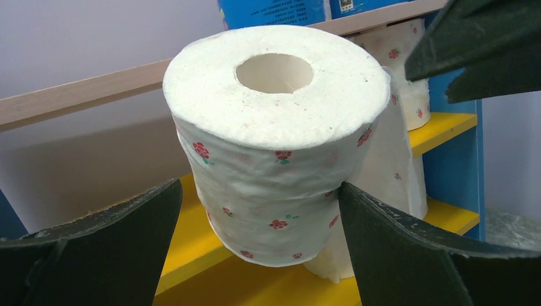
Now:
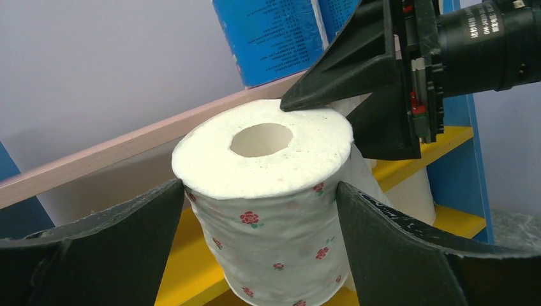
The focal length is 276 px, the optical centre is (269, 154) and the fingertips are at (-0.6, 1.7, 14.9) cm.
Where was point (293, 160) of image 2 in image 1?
[280, 112]
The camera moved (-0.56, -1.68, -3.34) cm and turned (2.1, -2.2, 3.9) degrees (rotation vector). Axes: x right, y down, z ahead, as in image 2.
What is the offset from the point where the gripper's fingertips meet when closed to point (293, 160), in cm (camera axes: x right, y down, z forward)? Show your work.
Same point in image 1: (280, 112)
Lens distortion: small
Corrected for the turn = (280, 112) rotated by (-2.1, 2.2, -3.9) degrees = (288, 121)
Parallax in y = 121 - 160 = -39 px
Pixels from centre = 121 - 154 = -33 px
Depth = (focal length * move down - pixels from centre * move ahead) / parallax = (276 * (-1.68) - (-33) * (-3.34)) / (-39) = (-463.68 - 110.22) / (-39) = -573.9 / (-39) = 14.7 cm
Right of the camera = (x - centre x) * depth / focal length = (293 - 269) * 14.7 / 276 = 1.3 cm
Down from the camera = (y - centre y) * depth / focal length = (160 - 154) * 14.7 / 276 = 0.3 cm
From the fingertips = (right, down, depth) - fingertips = (1.3, 0.3, 14.7) - (-0.6, 1.7, 14.9) = (1.9, -1.4, -0.2) cm
Between the fingers? maybe
